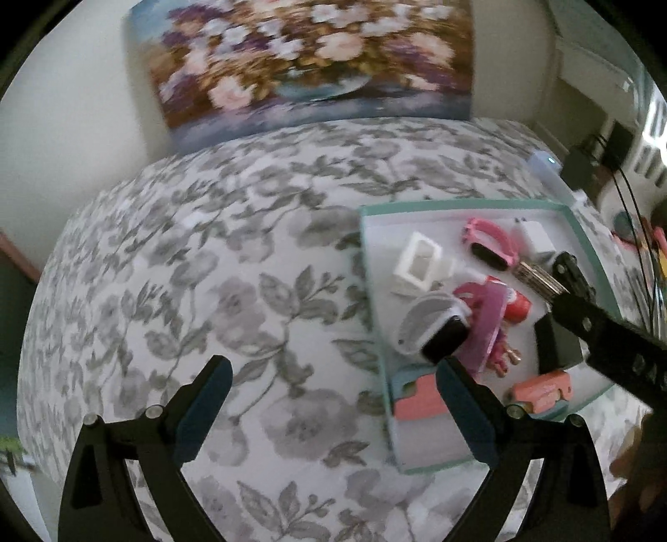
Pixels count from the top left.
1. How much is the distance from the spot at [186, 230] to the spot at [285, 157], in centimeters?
Best guess: 17.9 centimeters.
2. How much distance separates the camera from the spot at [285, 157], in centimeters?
Depth: 34.4 centimeters.
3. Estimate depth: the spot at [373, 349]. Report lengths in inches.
I'd say 8.1 inches.
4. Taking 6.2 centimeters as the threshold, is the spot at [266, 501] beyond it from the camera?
yes
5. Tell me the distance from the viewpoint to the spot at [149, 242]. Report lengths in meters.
That's 0.299 meters.
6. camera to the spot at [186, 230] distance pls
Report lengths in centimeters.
It's about 29.8 centimeters away.
